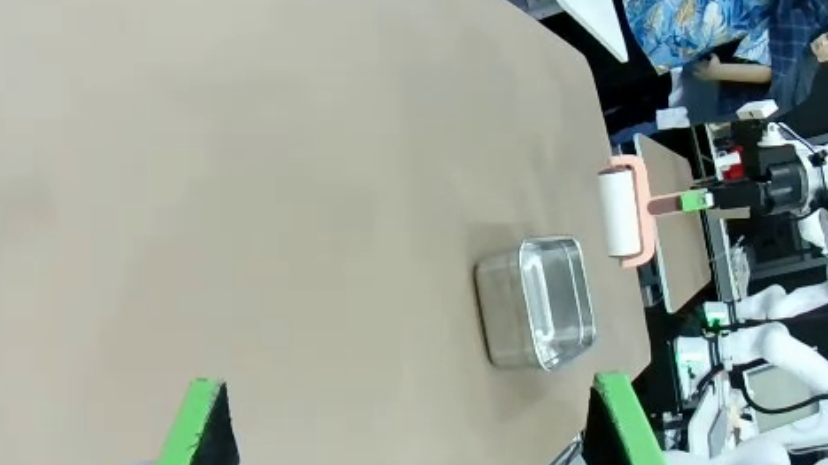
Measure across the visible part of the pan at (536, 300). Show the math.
Physical size ~ 12.1 cm
Edge pixels: (522, 241), (545, 370)
Apparent size = sqrt((545 - 522)**2 + (370 - 241)**2) = 131 px
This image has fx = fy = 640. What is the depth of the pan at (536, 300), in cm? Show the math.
Depth = focal length * physical size / apparent size = 640 * 12.1 / 131 = 59.1 cm
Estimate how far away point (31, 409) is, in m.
0.245
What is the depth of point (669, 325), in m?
1.982
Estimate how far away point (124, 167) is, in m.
0.317
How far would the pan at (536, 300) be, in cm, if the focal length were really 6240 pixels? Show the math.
Depth = focal length * physical size / apparent size = 6240 * 12.1 / 131 = 576.4 cm
